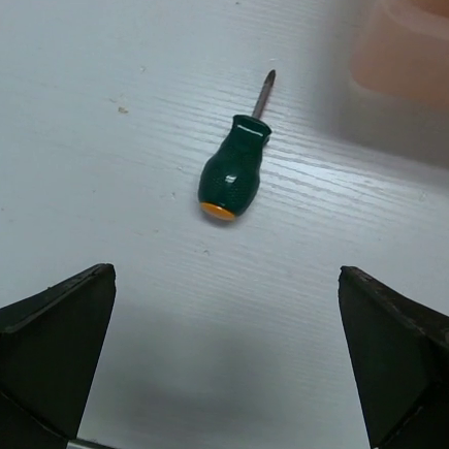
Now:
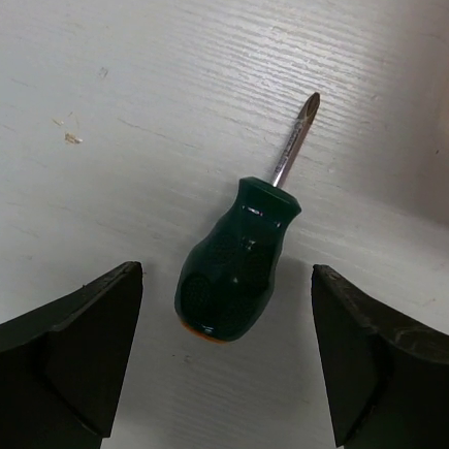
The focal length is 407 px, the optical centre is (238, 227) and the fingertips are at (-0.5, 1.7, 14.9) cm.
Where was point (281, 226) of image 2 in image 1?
[261, 140]
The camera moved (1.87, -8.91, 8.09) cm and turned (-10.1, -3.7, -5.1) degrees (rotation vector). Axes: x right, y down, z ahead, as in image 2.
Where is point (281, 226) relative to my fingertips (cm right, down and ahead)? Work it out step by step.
Match in image 1: (261, 140)
Lens distortion: small
Corrected for the turn = (261, 140) rotated by (10.1, 3.7, 5.1) degrees = (301, 64)
Parallax in y = 64 - 226 = -162 px
Pixels from centre = 64 - 227 = -163 px
Depth = (focal length * move down - pixels from centre * move ahead) / parallax = (407 * (-8.91) - (-163) * 8.09) / (-162) = (-3626.37 - (-1318.67)) / (-162) = -2307.7 / (-162) = 14.2 cm
Right of the camera = (x - centre x) * depth / focal length = (281 - 238) * 14.2 / 407 = 1.5 cm
Down from the camera = (y - centre y) * depth / focal length = (226 - 227) * 14.2 / 407 = 0.0 cm
Offset = (right, down, depth) - fingertips = (1.5, 0.0, 14.2) - (-0.5, 1.7, 14.9) = (2.0, -1.7, -0.7) cm
Between the fingers? maybe
